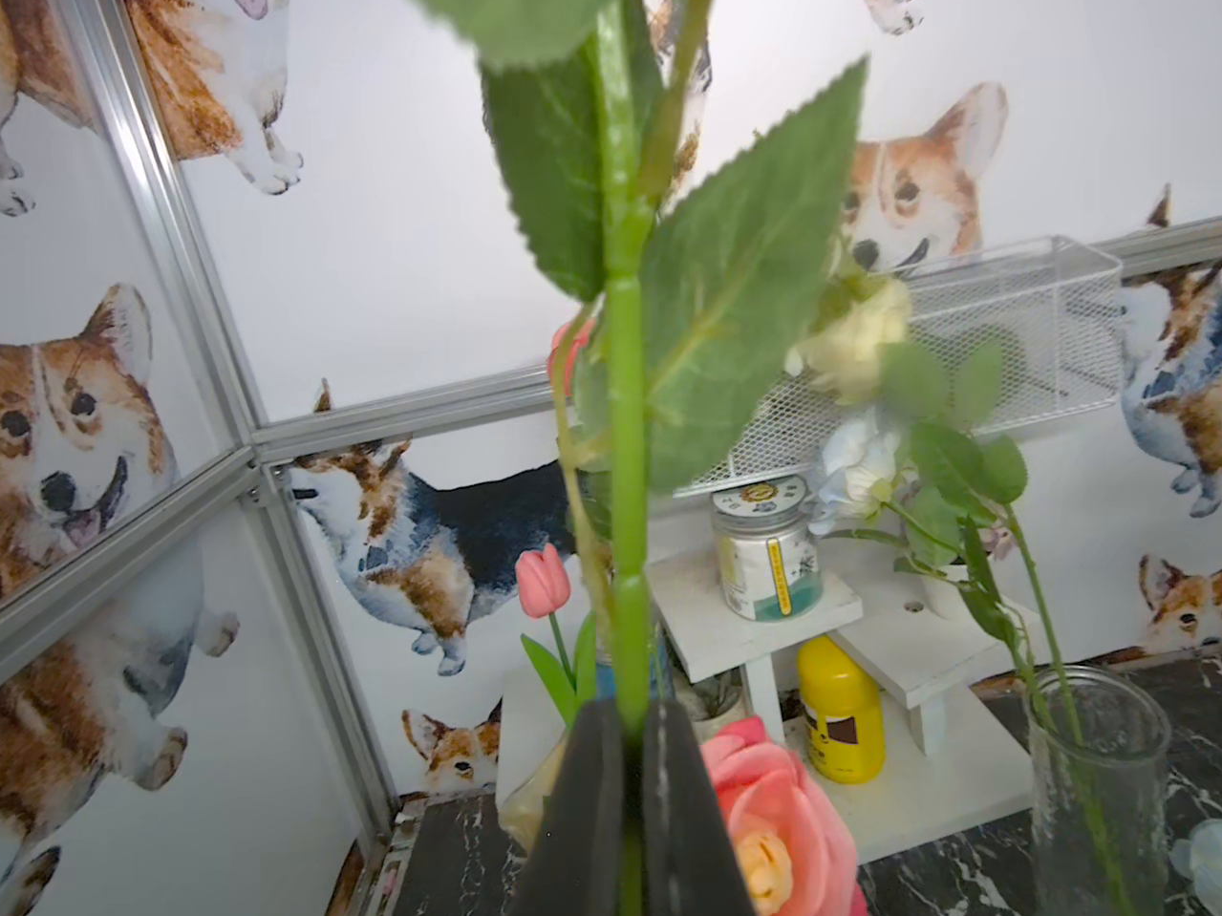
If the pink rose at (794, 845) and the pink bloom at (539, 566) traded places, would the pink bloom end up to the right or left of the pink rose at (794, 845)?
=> Right.
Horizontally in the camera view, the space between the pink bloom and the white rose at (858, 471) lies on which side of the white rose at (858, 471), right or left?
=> Left.
